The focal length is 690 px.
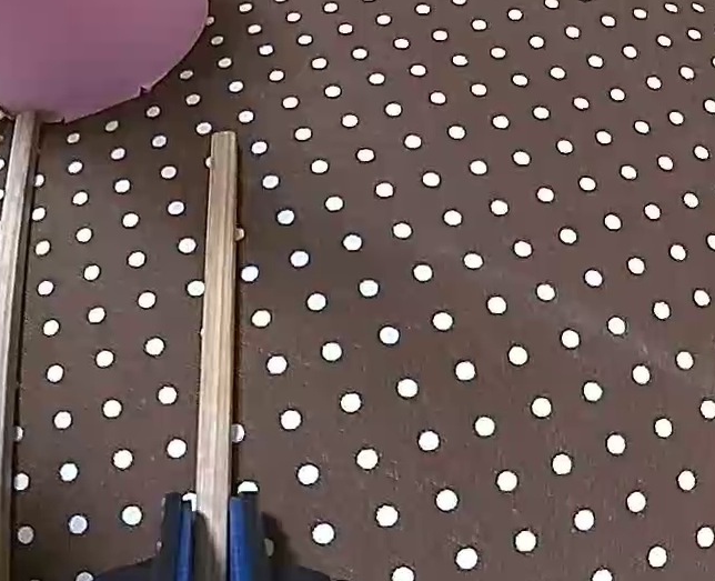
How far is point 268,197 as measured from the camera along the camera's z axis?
0.513 ft

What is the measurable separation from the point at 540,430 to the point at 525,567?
0.026m

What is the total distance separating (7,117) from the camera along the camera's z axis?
0.570ft

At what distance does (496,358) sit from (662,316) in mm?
40

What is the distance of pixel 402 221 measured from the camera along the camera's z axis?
0.151m

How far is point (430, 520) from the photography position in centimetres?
12.0

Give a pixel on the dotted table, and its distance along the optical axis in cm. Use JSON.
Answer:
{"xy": [595, 126], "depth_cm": 16.4}

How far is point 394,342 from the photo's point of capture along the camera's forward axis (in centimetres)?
13.8

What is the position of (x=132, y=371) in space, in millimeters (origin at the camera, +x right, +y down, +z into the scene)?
(-46, 17, 135)

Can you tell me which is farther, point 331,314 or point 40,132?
point 40,132

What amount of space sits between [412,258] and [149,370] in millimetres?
60

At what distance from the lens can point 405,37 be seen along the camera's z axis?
18.2cm

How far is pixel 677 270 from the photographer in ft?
0.471

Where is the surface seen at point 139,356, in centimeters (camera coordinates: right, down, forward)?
(-4.5, 1.3, 13.7)

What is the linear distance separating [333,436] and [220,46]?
0.117 meters

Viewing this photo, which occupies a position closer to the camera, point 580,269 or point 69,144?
point 580,269

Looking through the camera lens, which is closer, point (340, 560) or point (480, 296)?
point (340, 560)

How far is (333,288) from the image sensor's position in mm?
144

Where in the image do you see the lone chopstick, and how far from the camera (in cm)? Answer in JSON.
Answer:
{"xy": [220, 281], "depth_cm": 14.3}
